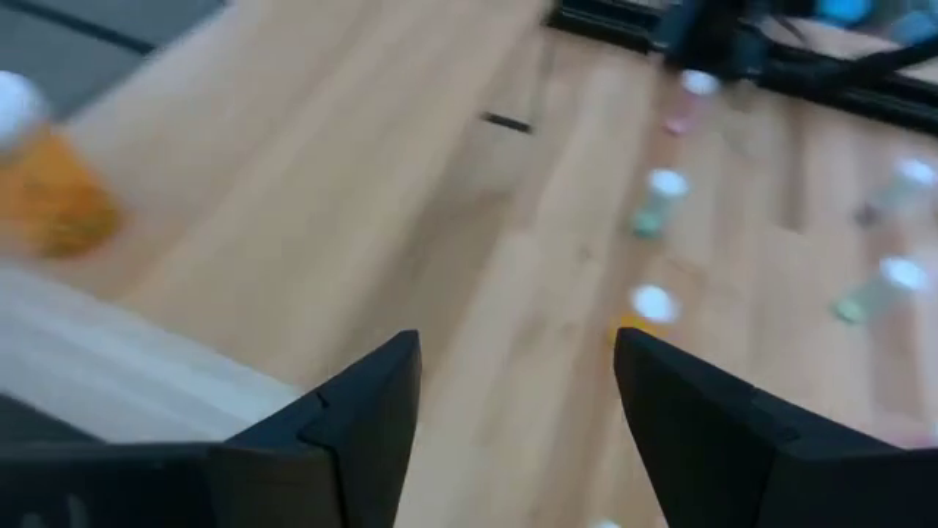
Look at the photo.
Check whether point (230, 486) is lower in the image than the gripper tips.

Yes.

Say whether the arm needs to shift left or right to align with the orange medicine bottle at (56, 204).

left

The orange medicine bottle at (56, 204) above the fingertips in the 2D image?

Yes.

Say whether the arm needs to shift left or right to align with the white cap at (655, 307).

right

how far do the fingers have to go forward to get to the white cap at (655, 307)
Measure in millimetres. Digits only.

193

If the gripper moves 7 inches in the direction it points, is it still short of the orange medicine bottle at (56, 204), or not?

No.

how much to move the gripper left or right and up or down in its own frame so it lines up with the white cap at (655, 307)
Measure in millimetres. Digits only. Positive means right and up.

111, -77

